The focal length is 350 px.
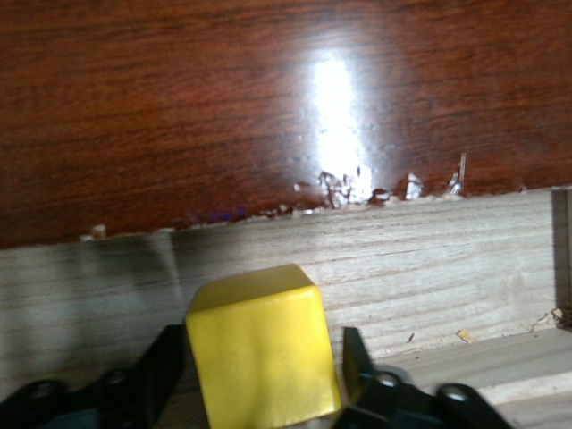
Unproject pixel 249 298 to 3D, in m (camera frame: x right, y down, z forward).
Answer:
(-0.014, 0.031, 0.128)

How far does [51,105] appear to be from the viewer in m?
0.08

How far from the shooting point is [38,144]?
7.8 centimetres

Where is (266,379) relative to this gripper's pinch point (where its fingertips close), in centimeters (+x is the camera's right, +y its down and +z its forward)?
(0.3, 0.0, -3.8)

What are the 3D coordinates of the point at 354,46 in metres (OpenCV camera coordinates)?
(0.017, -0.042, 0.086)

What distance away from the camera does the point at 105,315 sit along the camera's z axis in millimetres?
165

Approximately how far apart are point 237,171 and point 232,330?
0.07m

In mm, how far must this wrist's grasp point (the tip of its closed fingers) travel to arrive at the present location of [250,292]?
40

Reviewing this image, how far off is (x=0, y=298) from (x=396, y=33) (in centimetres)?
19.6

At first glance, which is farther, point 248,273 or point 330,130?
point 248,273

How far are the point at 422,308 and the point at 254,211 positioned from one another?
13.6 cm

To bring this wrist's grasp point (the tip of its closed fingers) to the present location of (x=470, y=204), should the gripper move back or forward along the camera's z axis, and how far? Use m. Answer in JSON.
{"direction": "forward", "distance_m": 0.020}

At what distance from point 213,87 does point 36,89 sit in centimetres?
3.9

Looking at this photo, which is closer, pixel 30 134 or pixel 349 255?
pixel 30 134

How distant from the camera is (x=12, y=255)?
0.16 m

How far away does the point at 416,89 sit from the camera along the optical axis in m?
0.09

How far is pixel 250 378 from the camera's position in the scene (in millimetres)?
125

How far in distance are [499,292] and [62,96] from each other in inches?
8.35

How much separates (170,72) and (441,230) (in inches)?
6.08

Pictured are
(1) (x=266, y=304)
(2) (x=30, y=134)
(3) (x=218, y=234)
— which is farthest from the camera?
(3) (x=218, y=234)

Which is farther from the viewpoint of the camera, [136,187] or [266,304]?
[266,304]

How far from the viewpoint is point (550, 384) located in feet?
0.50

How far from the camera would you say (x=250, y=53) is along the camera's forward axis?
0.08 m

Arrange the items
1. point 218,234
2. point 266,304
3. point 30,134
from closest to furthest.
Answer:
point 30,134 < point 266,304 < point 218,234

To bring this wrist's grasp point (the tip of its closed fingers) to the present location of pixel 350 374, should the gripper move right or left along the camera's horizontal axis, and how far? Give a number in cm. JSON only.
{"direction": "right", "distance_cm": 3.3}

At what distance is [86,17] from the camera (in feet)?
0.26

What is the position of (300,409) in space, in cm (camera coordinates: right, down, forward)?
(0.5, 7.2, 12.7)
